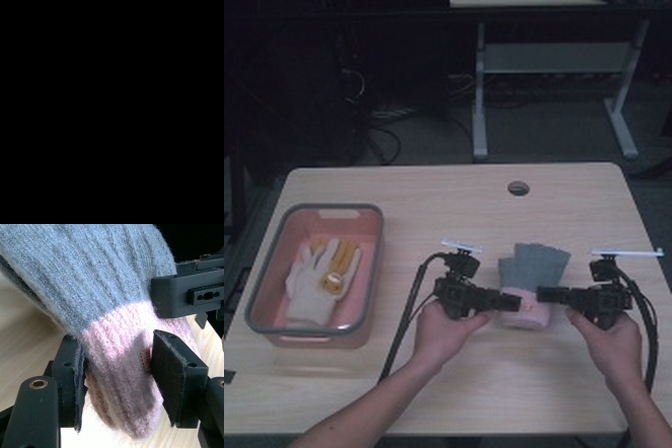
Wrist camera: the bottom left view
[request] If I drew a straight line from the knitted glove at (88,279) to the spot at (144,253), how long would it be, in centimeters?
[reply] 5.1
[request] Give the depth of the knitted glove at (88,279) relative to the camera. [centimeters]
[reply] 10.0
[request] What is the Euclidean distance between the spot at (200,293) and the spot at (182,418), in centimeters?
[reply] 7.3
